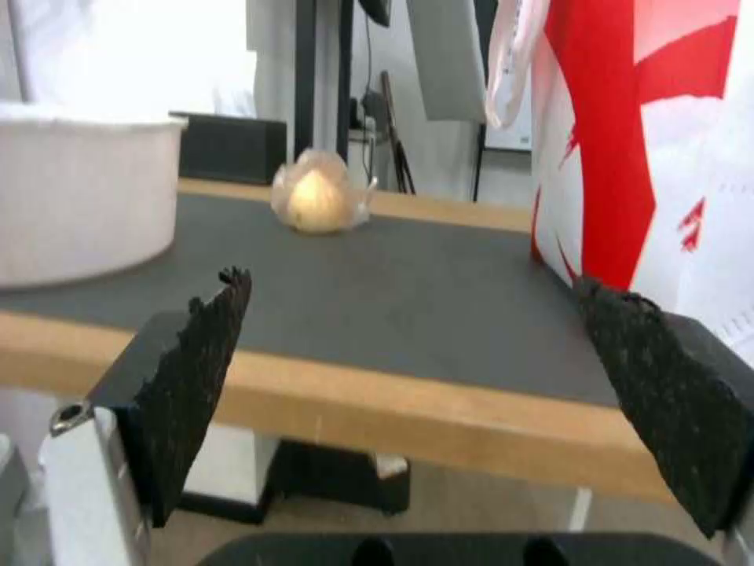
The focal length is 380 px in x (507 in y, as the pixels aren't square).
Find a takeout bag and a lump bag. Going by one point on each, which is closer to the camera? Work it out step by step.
Takeout bag: pixel (651, 149), depth ≈ 23.4 cm
Lump bag: pixel (319, 202), depth ≈ 46.9 cm
Comparison: 23.4 < 46.9
Closer: takeout bag
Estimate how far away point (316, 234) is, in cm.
48.1
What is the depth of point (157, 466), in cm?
7.9
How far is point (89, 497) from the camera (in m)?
0.06
